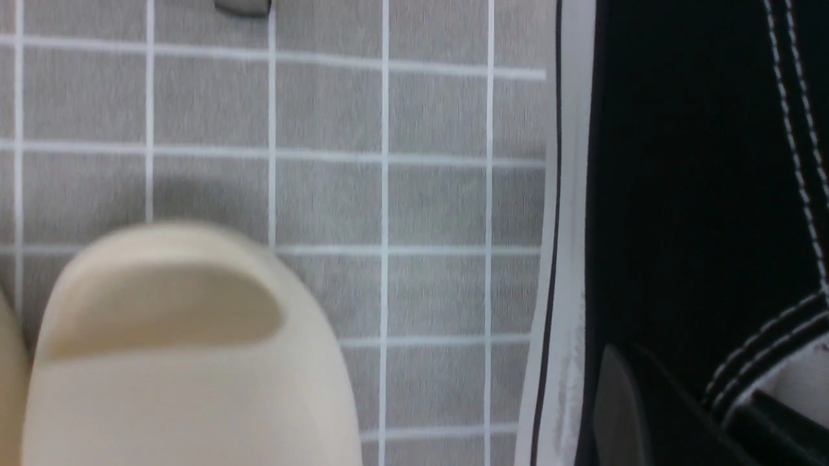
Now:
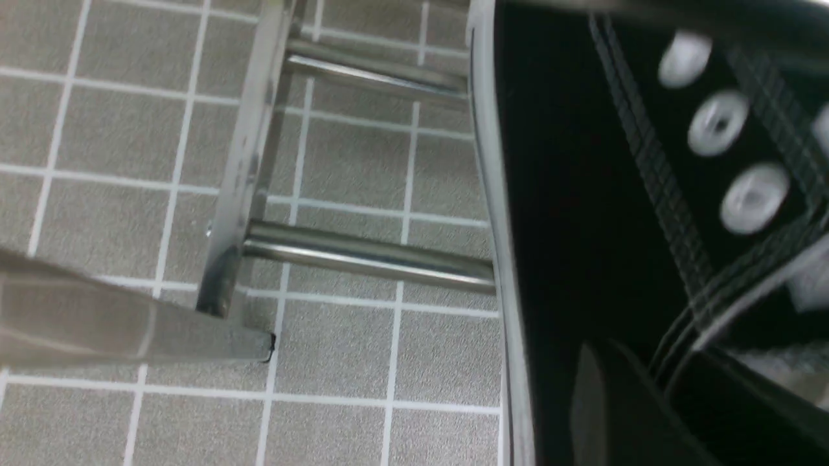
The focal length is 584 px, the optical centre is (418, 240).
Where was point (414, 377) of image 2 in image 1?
[405, 39]
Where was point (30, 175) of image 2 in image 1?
out of view
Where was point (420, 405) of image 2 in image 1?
[413, 65]
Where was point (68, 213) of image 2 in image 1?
out of view
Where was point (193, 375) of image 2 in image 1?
[198, 36]
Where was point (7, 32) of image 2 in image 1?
out of view
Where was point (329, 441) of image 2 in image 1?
[333, 96]
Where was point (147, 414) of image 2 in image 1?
[161, 71]
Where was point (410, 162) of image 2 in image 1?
out of view
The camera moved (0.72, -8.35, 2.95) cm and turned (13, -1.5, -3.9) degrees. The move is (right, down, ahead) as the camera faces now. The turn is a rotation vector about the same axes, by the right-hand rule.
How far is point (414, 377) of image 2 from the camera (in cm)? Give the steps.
Same point in image 1: (405, 39)
Lens distortion: small
Corrected for the turn = (405, 39) rotated by (-13, 1.5, 3.9) degrees = (429, 179)
Shift in y = 179 - 377 = -198 px
Pixels from centre = 179 - 240 = -61 px
Depth = (focal length * move down - pixels from centre * move ahead) / shift = (584 * (-8.35) - (-61) * 2.95) / (-198) = (-4876.4 - (-179.95)) / (-198) = -4696.45 / (-198) = 23.7 cm
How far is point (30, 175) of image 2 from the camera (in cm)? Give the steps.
Same point in image 1: out of view, so can't triangulate
Depth: about 22.6 cm
